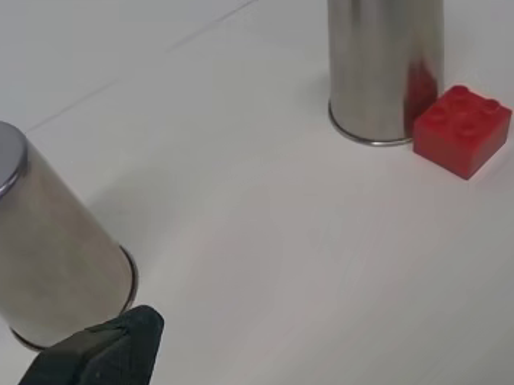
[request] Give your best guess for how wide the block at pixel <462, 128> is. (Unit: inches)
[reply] 1.4 in.
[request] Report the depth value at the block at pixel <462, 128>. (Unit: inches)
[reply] 9.7 in.
